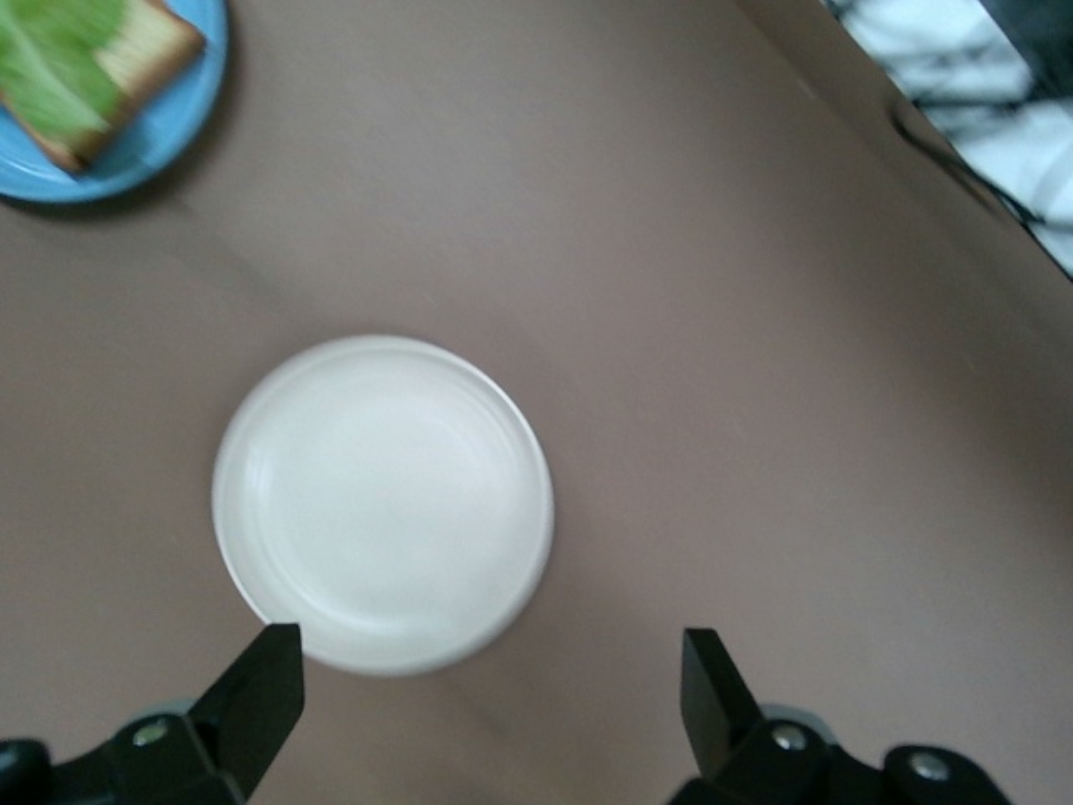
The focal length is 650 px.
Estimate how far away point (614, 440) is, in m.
0.415
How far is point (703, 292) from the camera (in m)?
0.414
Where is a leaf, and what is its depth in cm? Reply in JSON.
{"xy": [54, 84], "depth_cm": 36.3}
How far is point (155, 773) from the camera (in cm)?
9.7
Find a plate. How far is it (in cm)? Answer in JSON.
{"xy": [386, 512], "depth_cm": 40.7}
